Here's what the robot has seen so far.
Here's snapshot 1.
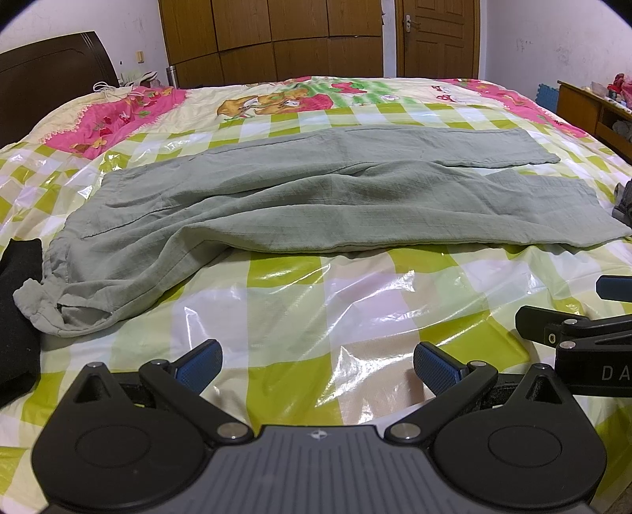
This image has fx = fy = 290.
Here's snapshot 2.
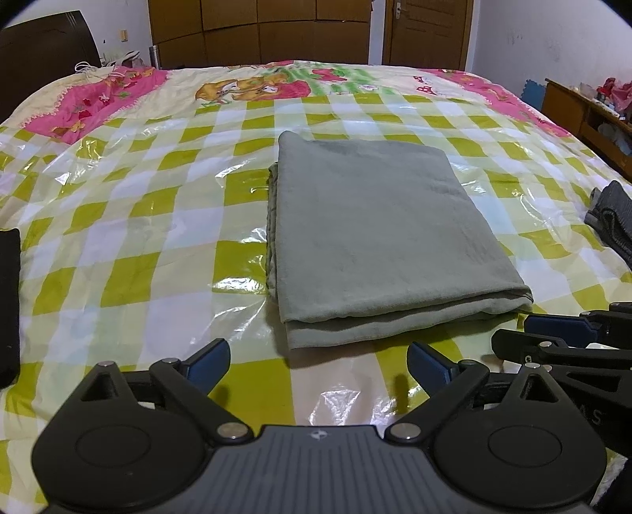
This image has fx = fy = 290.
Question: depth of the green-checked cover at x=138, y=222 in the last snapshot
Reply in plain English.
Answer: The depth at the green-checked cover at x=138, y=222 in the last snapshot is 10.8 in.

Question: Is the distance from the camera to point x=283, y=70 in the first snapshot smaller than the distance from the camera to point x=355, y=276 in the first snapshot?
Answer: No.

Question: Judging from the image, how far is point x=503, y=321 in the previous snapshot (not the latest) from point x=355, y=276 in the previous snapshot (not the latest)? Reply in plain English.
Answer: The distance from point x=503, y=321 in the previous snapshot (not the latest) to point x=355, y=276 in the previous snapshot (not the latest) is 4.4 in.

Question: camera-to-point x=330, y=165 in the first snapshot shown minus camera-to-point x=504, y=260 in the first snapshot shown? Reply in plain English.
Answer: Relative to the camera, point x=330, y=165 in the first snapshot shown is deeper than point x=504, y=260 in the first snapshot shown by 3.7 in.

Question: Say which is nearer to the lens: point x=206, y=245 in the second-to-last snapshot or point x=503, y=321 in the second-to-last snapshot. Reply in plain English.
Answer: Of point x=206, y=245 in the second-to-last snapshot and point x=503, y=321 in the second-to-last snapshot, nearest the camera position is point x=503, y=321 in the second-to-last snapshot.

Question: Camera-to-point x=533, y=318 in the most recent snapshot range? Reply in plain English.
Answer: The camera's distance to point x=533, y=318 in the most recent snapshot comes out to 6.2 in.

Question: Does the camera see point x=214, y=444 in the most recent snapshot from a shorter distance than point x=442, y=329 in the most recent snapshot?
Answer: Yes.

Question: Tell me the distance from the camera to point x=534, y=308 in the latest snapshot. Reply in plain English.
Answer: Seen from the camera, point x=534, y=308 in the latest snapshot lies at a depth of 7.9 in.

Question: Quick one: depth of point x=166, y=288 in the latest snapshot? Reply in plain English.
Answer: Measured from the camera, point x=166, y=288 in the latest snapshot is 8.4 in away.

